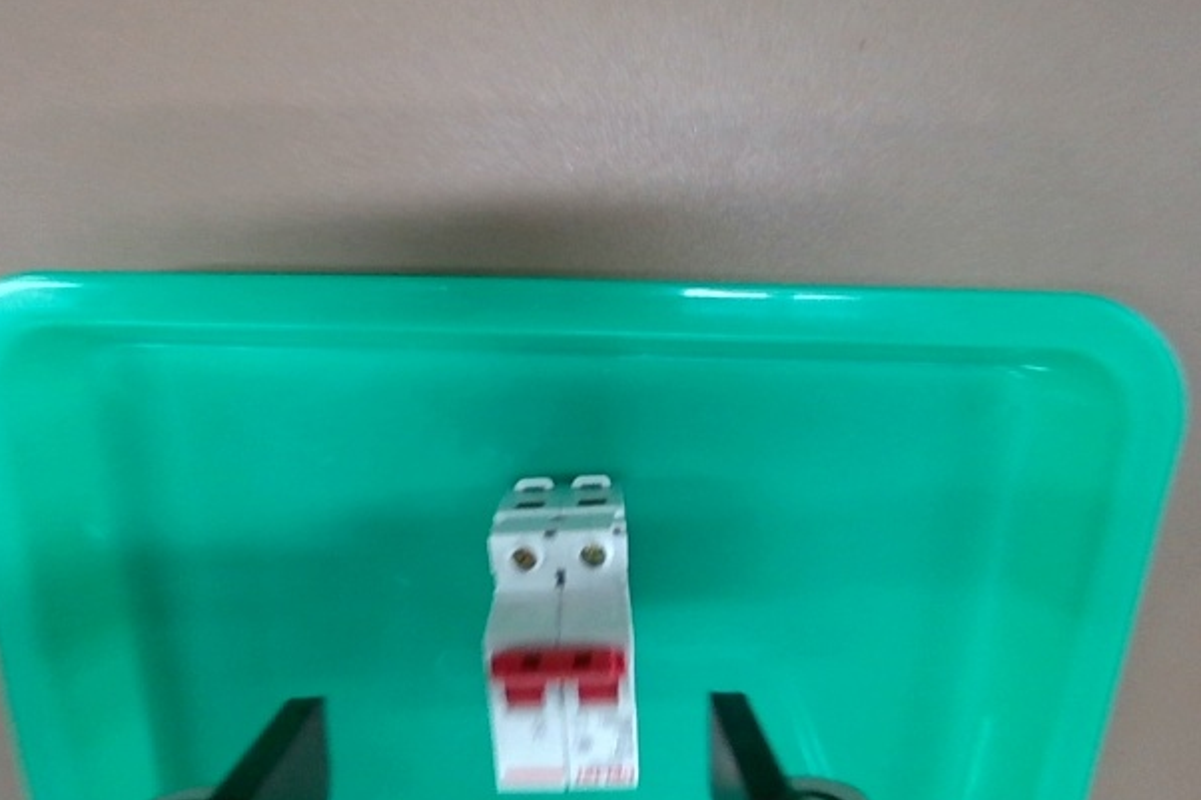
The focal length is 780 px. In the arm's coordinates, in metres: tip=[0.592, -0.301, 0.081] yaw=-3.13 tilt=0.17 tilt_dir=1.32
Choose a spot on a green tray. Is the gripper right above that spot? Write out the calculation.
Green tray: pixel (1044, 475)
Going straight down, the gripper lands at: (523, 672)
Offset right in the image ≈ 0.147 m
Offset up in the image ≈ 0.028 m
Image right, in the arm's axes = (cos(yaw), sin(yaw)) = (cos(-3.13), sin(-3.13)) = (-1.000, -0.012)
Image up, in the arm's axes = (-sin(yaw), cos(yaw)) = (0.012, -1.000)
Move = offset right * image right + offset up * image up = 0.147 * (-1.000, -0.012) + 0.028 * (0.012, -1.000) = (-0.147, -0.030) m
New position = tip + move = (0.592, -0.301) + (-0.147, -0.030) = (0.445, -0.331) m
Length of the move = sqrt((-0.147)^2 + (-0.030)^2) = 0.150 m
Lined up (within 0.02 m)? 0.150 >= 0.02, so no
